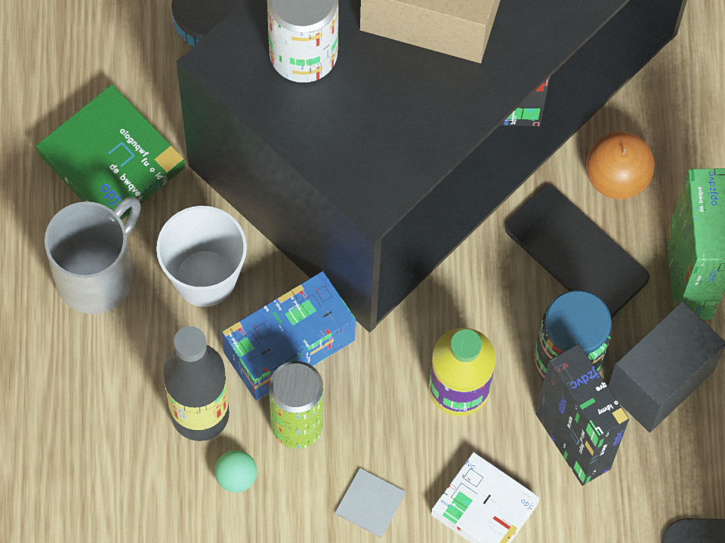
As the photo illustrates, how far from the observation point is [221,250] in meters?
2.81

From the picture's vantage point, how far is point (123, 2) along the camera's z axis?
2921mm

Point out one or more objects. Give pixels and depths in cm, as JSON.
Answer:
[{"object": "ball", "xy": [236, 471], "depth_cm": 269.9}]

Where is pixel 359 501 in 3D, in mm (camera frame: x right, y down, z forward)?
(-3, 233, 2728)

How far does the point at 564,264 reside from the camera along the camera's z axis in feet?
9.24

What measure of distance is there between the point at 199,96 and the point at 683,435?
60.7cm

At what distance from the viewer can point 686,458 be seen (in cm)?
275.5

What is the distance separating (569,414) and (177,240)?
0.45m

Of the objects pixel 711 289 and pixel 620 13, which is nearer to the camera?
pixel 711 289

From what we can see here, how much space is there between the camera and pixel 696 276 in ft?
8.79

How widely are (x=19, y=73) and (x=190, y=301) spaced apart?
0.32 m

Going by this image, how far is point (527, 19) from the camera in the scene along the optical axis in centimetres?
262.7

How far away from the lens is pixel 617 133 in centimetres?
281.6

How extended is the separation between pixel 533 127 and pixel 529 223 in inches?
4.28

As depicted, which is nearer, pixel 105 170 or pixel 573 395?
pixel 573 395

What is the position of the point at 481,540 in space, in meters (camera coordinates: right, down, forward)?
(0.118, 0.268, 2.693)

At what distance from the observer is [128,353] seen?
9.134ft

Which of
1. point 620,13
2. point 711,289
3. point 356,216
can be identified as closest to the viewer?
point 356,216
